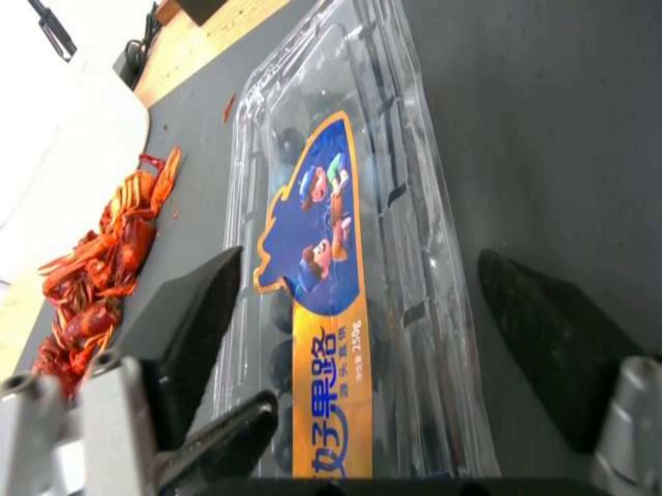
Operator: is the spot at pixel (x=575, y=207) further away than 0.3 m from cam
Robot: No.
Operator: 0.087 m — is the spot at pixel (x=385, y=65) closer than that to the camera?
Robot: No.
Operator: Which one is closer to the lens, the spot at pixel (x=447, y=204) or the spot at pixel (x=159, y=353), in this image?
Robot: The spot at pixel (x=159, y=353).
Operator: The spot at pixel (x=430, y=250) — depth?
Robot: Roughly 0.141 m.
Operator: Could you check which is nearer to the camera, the spot at pixel (x=69, y=229) or the spot at pixel (x=635, y=304)?
Robot: The spot at pixel (x=635, y=304).
Operator: Could you tell me how far apart the spot at pixel (x=430, y=250) and the spot at pixel (x=575, y=207) really are?
Robot: Roughly 0.051 m.
Operator: Measure the spot at pixel (x=69, y=229) to the spot at pixel (x=385, y=65), straight line.
Robot: Roughly 0.385 m.
